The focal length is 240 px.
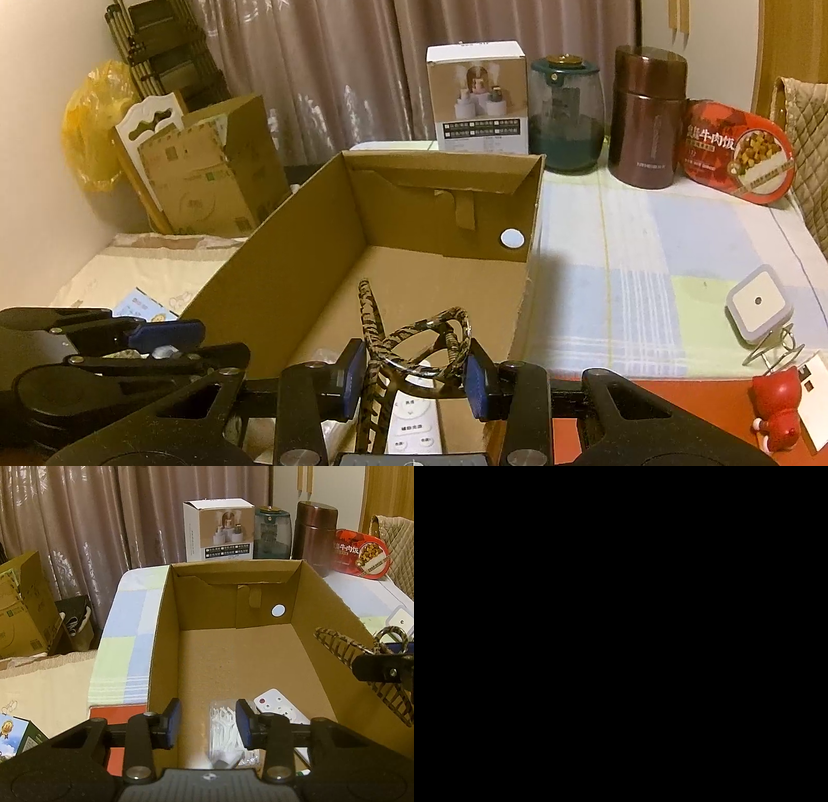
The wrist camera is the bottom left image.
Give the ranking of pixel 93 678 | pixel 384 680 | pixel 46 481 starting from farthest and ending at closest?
pixel 46 481 → pixel 93 678 → pixel 384 680

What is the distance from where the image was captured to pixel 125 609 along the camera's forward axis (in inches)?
19.13

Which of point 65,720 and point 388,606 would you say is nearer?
point 388,606

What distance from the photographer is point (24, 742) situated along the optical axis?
39.9 centimetres

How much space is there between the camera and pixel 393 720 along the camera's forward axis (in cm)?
16.4

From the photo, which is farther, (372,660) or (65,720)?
(65,720)

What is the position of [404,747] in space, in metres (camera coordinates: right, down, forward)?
(0.177, 0.099, 0.141)

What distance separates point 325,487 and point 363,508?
0.236 m

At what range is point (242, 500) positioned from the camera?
50.8 centimetres

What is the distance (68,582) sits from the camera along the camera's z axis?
4.685 feet

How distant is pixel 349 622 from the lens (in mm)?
239

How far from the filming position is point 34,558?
791 millimetres

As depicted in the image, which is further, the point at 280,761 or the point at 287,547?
the point at 287,547

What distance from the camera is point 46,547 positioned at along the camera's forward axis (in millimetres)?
1223

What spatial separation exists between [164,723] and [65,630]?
1266 mm

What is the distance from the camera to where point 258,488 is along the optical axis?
4.108 ft

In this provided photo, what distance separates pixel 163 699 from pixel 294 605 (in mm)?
295

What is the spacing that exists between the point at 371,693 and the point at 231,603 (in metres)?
0.255

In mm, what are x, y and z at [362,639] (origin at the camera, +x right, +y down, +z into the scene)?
(164, 4, 216)

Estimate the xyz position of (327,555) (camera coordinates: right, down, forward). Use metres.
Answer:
(0.314, -0.210, 0.552)

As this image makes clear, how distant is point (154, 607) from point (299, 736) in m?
0.437

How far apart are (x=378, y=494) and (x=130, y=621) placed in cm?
84.9

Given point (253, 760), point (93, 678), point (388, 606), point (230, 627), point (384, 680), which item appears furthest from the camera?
point (388, 606)
